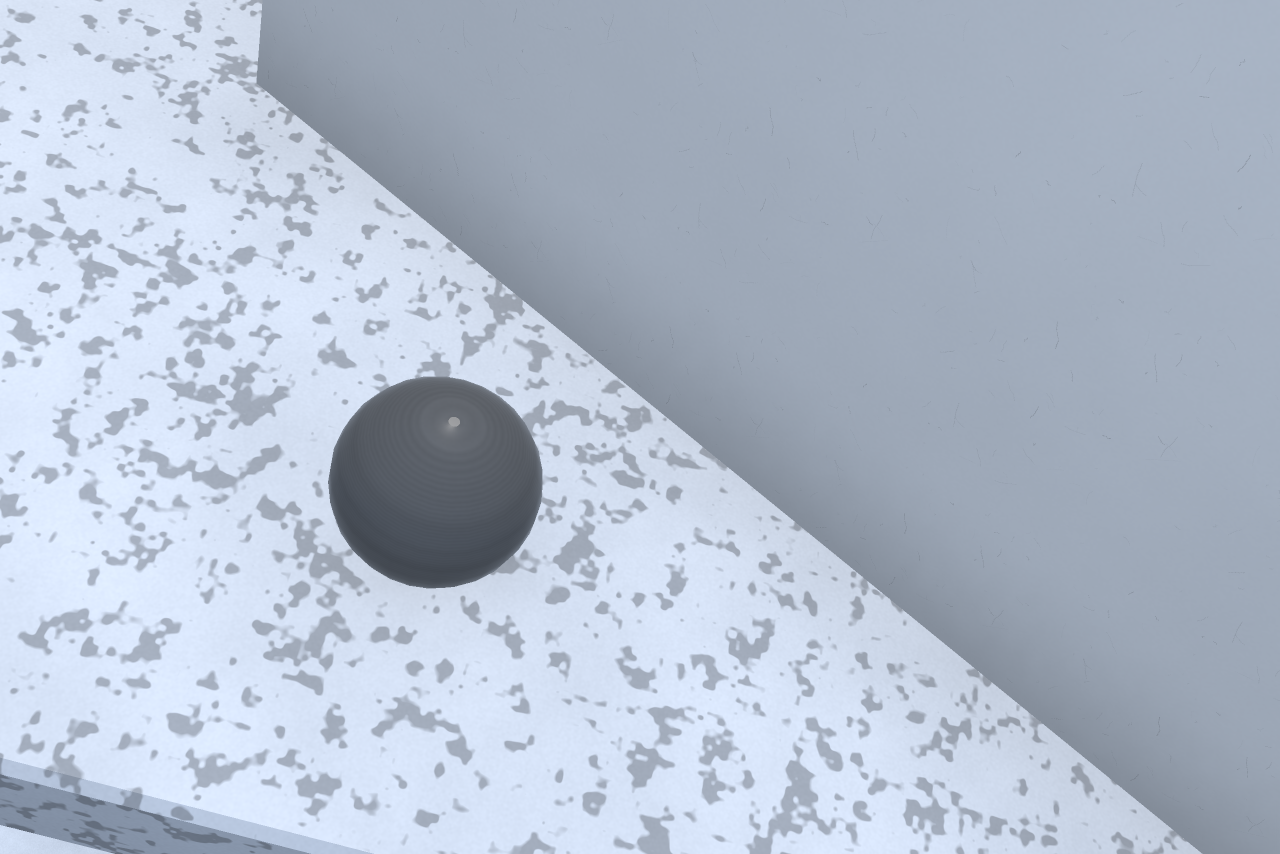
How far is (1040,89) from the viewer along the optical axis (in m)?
0.217

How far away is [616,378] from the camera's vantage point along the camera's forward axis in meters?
0.319

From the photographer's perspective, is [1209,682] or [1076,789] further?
[1076,789]

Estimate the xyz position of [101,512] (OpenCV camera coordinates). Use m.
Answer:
(-0.101, 0.016, 0.267)

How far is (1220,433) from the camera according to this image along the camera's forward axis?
0.759ft

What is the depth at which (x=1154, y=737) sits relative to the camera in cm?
27.9

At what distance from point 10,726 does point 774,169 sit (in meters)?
0.164

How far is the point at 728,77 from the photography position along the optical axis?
0.252 metres

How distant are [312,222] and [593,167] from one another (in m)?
0.074

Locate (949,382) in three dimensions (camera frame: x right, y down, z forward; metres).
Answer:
(0.057, -0.008, 0.261)

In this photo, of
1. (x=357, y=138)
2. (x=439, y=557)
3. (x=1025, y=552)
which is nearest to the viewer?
(x=439, y=557)

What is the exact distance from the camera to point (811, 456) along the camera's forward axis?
29.5 cm

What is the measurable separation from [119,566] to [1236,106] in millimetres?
203

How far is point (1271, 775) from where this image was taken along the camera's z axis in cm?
26.6

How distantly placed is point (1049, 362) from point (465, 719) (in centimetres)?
12.3

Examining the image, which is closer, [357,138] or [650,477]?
[650,477]

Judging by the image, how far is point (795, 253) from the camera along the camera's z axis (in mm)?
266

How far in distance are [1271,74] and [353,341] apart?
0.187m

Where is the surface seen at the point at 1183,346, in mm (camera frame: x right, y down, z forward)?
(87, -13, 226)

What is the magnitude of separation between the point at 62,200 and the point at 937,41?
0.625 ft

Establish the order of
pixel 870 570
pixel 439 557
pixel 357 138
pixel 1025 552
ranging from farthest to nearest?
pixel 357 138 → pixel 870 570 → pixel 1025 552 → pixel 439 557

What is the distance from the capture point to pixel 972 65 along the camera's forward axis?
0.727 feet

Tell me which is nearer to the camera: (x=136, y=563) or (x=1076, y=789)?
(x=136, y=563)
